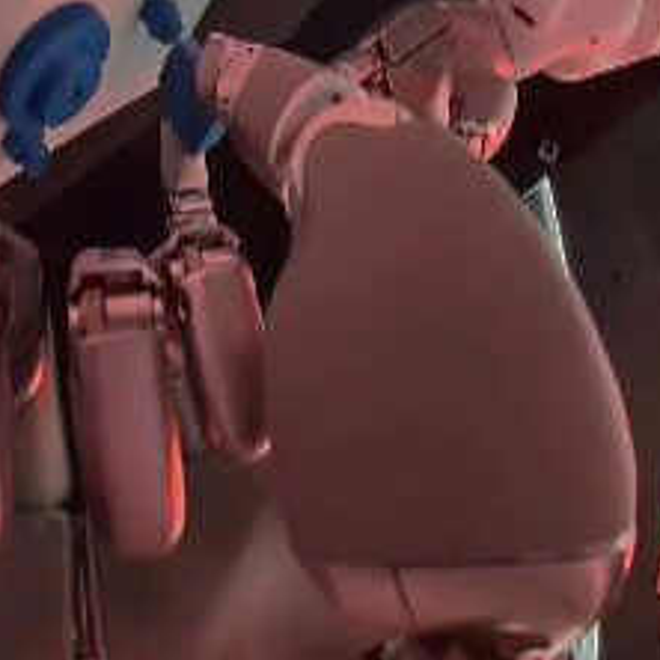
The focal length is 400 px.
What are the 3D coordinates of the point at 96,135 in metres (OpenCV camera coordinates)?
(-0.189, -0.119, 0.270)

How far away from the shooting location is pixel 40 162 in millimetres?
163

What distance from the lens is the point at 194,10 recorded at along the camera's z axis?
23.7 centimetres

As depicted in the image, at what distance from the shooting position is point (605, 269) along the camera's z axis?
77.82 inches

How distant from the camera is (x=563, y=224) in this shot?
7.539 ft

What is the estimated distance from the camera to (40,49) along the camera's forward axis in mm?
114

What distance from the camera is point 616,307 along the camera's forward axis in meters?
1.84

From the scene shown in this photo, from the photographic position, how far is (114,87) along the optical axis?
22.4 centimetres

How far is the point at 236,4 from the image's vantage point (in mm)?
302

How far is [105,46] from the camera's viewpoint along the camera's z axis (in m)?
0.15

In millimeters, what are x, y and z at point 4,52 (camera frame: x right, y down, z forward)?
(-129, -81, 106)
